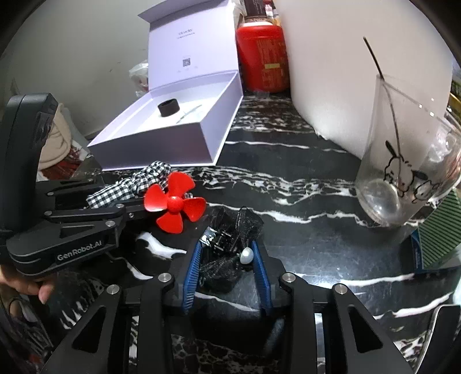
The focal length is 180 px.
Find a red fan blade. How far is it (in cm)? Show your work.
Pixel: (194, 206)
Opposite edges: (182, 209), (205, 209)
Size in the image = 205 - 182 = 23 px
Real size ≈ 2.1 cm
Distance = focal length * real size / size in the image = 180 * 2.1 / 23 = 16.4 cm
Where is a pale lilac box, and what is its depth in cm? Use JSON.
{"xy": [192, 51], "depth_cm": 28.4}
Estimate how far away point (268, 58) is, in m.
0.254
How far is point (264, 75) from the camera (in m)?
0.284
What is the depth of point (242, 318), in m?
0.102
